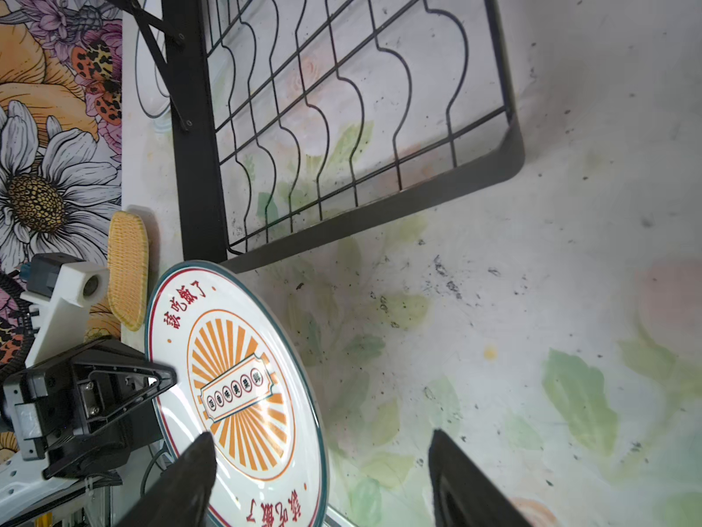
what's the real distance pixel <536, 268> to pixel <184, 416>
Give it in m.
0.289 m.
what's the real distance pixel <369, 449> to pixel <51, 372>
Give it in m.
0.259 m.
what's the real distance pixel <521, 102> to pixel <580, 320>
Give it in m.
0.122 m.
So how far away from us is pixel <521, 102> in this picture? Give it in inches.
7.5 in.
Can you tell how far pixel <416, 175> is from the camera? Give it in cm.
22.3 cm.
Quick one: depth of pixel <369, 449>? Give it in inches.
9.7 in.
